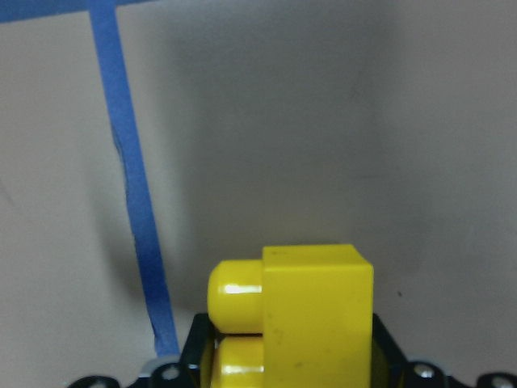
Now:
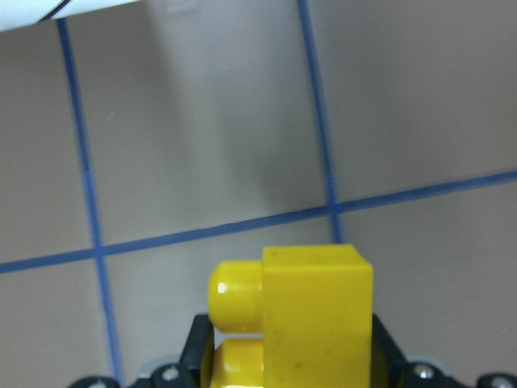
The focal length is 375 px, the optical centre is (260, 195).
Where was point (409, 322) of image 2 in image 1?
out of view
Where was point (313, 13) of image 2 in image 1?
out of view
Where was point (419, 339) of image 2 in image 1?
out of view
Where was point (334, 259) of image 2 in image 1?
moved
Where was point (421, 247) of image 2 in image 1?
out of view
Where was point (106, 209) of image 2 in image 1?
out of view
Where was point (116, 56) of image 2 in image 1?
out of view
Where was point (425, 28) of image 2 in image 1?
out of view
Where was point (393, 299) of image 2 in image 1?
out of view
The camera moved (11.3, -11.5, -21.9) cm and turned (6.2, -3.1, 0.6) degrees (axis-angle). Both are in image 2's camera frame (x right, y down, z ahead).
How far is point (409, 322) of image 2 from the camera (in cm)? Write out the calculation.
Same point in image 1: out of view, so can't triangulate
Depth ≈ 37.0 cm
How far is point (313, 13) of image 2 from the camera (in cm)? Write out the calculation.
Same point in image 1: out of view, so can't triangulate
Depth ≈ 36.9 cm
